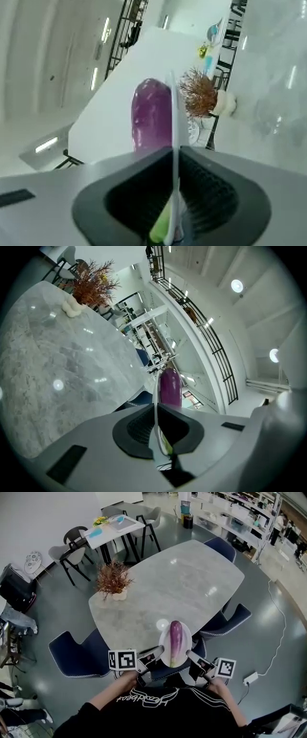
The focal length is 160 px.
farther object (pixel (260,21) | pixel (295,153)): pixel (260,21)
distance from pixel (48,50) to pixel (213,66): 643 centimeters
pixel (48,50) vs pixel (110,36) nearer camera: pixel (48,50)
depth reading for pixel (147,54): 328 centimeters
